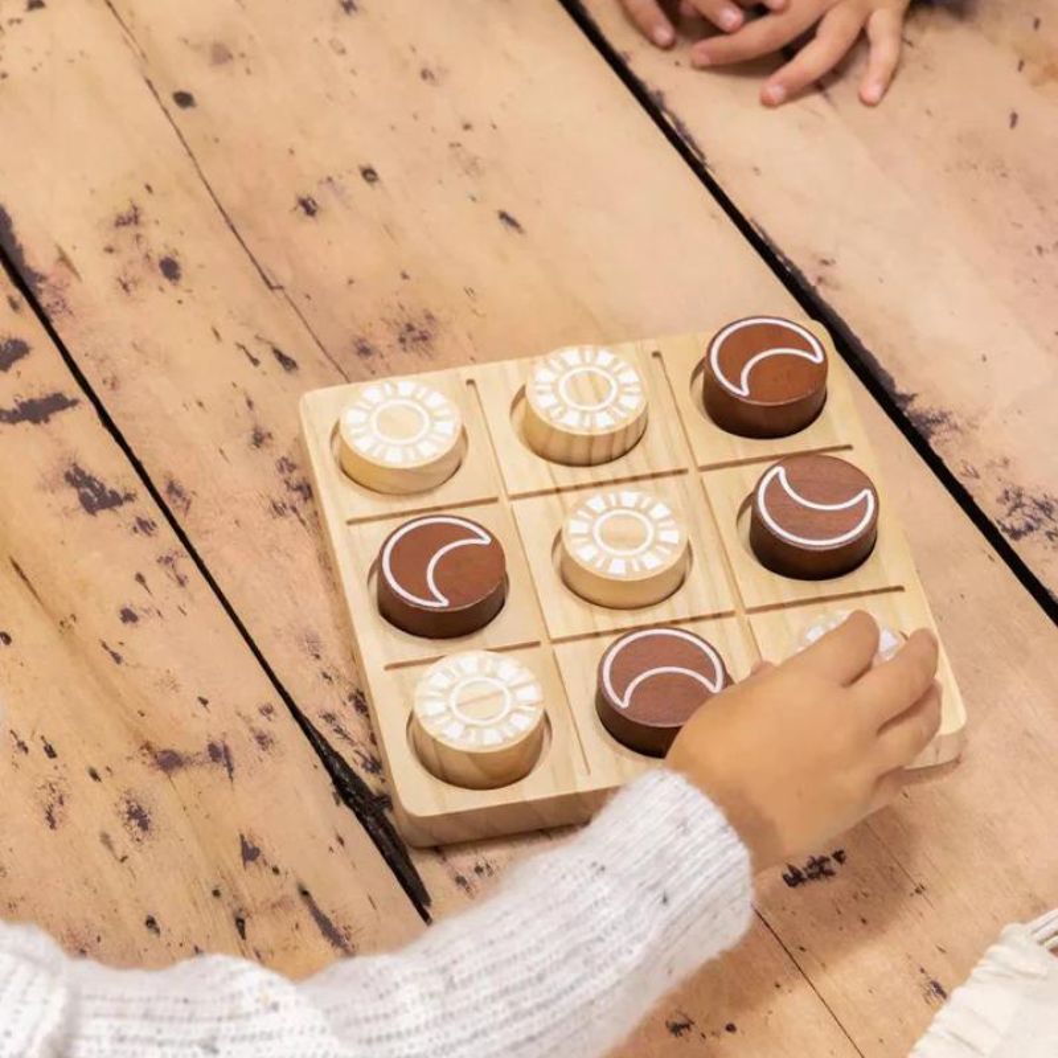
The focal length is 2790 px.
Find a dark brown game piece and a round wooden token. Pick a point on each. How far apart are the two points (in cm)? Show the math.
Dark brown game piece: at (441, 577), depth ~ 95.6 cm
Round wooden token: at (478, 720), depth ~ 92.3 cm
Gap across the image ~ 4.9 cm
Depth gap = 95.6 - 92.3 = 3.3 cm
Distance = sqrt(gap across the image**2 + depth gap**2) = sqrt(4.9**2 + 3.3**2) = 5.9 cm
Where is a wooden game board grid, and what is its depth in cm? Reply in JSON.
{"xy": [571, 619], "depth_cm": 96.6}
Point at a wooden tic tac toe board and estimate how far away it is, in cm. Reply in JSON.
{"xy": [561, 556], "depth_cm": 97.7}
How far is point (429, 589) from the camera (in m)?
0.954
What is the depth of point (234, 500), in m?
1.009
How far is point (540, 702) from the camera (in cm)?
92.8
